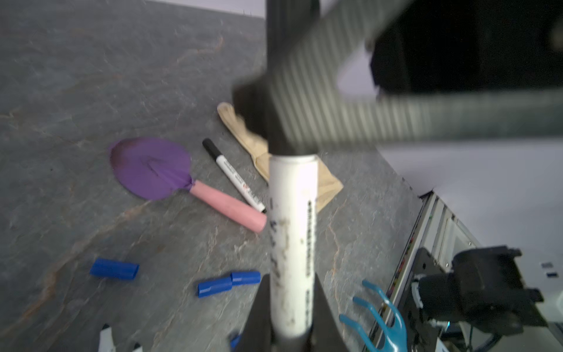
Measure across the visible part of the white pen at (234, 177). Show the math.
Actual size ≈ 13.4 cm
Edges: (203, 140), (263, 212)
Size in the image = √((263 - 203)² + (212 - 140)²) = 94 px
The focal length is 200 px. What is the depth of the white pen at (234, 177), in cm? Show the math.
Distance from the camera = focal length · actual size / size in the image = 200 · 13.4 / 94 = 28.5 cm
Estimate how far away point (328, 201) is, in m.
0.35
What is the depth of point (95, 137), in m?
0.24
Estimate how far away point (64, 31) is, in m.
0.29
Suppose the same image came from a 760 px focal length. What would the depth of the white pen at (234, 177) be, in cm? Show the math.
Distance from the camera = focal length · actual size / size in the image = 760 · 13.4 / 94 = 108.3 cm
